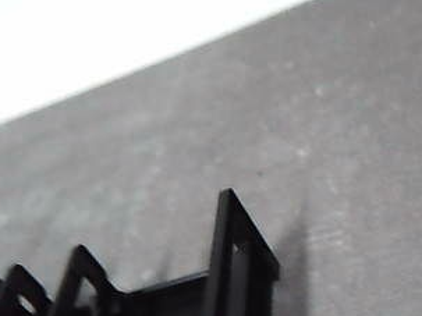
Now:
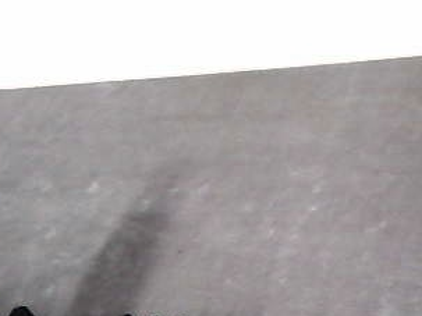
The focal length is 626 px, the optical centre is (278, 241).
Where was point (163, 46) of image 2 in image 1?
[4, 86]
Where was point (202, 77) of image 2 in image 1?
[48, 105]
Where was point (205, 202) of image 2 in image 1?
[58, 198]
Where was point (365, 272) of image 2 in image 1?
[207, 200]
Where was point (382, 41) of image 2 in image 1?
[199, 24]
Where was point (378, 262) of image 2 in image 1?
[217, 189]
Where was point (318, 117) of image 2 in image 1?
[154, 100]
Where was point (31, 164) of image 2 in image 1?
out of view
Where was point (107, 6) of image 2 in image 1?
out of view
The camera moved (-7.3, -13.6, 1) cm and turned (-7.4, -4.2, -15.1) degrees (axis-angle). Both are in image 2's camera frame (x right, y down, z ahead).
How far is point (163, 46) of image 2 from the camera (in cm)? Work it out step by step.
Same point in image 1: (4, 86)
Lens distortion: small
Corrected for the turn = (4, 86) rotated by (7.4, 4.2, 15.1) degrees = (106, -60)
Parallax in y = -60 - 46 = -106 px
Pixels from centre = -60 - 241 = -301 px
Depth = (focal length * move down - pixels from centre * move ahead) / parallax = (626 * (-13.6) - (-301) * 1) / (-106) = (-8513.6 - (-301)) / (-106) = -8212.6 / (-106) = 77.5 cm
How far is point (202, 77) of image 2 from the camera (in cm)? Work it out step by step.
Same point in image 1: (48, 105)
Lens distortion: small
Corrected for the turn = (48, 105) rotated by (7.4, 4.2, 15.1) degrees = (144, -29)
Parallax in y = -29 - 77 = -106 px
Pixels from centre = -29 - 241 = -270 px
Depth = (focal length * move down - pixels from centre * move ahead) / parallax = (626 * (-13.6) - (-270) * 1) / (-106) = (-8513.6 - (-270)) / (-106) = -8243.6 / (-106) = 77.8 cm
